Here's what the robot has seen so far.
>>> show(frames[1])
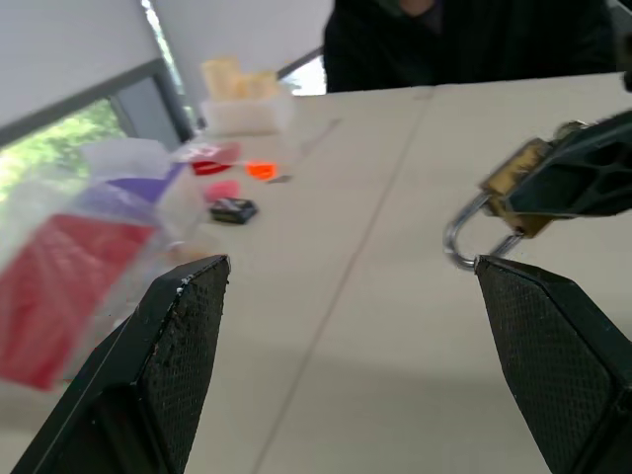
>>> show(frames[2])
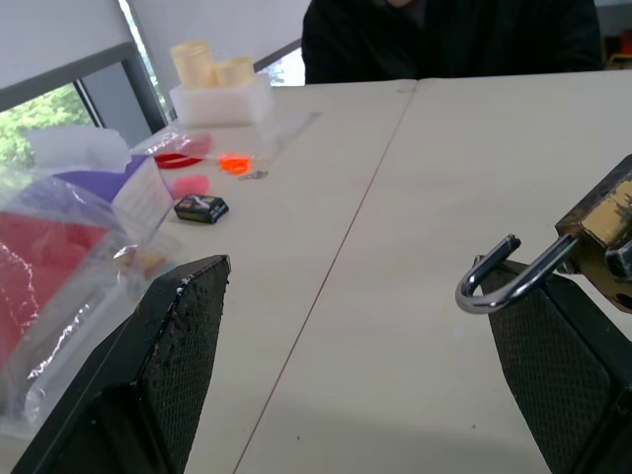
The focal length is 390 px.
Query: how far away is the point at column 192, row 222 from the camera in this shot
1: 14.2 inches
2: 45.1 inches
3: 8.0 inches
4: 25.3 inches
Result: 1
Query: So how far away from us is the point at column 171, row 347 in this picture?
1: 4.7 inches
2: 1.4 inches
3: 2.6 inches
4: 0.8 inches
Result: 3
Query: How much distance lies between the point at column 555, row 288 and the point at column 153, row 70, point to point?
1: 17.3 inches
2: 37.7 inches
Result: 2
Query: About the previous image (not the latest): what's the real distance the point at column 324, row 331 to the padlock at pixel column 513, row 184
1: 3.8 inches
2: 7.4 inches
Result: 2
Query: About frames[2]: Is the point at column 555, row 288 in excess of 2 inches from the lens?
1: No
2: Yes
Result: 2
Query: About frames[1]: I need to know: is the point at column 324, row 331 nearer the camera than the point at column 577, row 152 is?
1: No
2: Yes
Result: 1
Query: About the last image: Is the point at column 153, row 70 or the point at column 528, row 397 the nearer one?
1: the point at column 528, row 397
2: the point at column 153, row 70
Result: 1
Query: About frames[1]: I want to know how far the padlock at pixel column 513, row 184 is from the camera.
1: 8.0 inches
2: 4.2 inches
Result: 2
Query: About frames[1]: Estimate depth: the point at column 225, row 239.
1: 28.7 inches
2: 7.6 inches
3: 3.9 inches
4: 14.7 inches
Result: 4
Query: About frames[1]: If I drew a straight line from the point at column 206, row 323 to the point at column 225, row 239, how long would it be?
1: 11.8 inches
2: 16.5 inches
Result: 1
